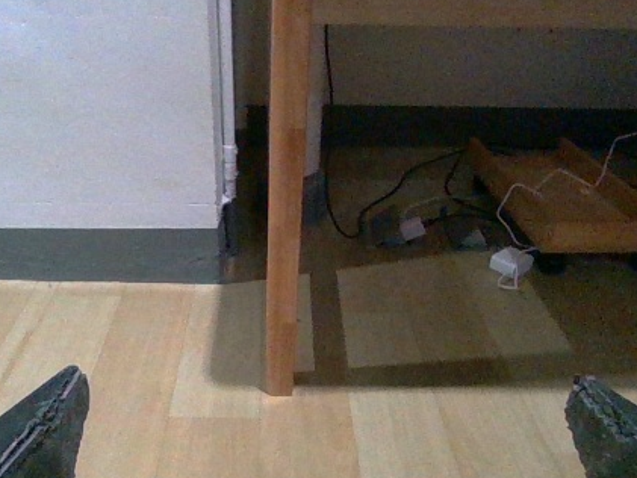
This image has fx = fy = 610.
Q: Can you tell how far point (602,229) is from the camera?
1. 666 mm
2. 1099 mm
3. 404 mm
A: 2
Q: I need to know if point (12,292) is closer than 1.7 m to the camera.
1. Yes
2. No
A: 1
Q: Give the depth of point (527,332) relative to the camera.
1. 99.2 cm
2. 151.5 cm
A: 1
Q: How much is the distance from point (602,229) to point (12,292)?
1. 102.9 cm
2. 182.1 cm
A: 1
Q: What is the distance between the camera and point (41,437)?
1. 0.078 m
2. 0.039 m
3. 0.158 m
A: 1
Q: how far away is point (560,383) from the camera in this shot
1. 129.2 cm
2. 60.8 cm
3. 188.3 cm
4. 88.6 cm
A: 4
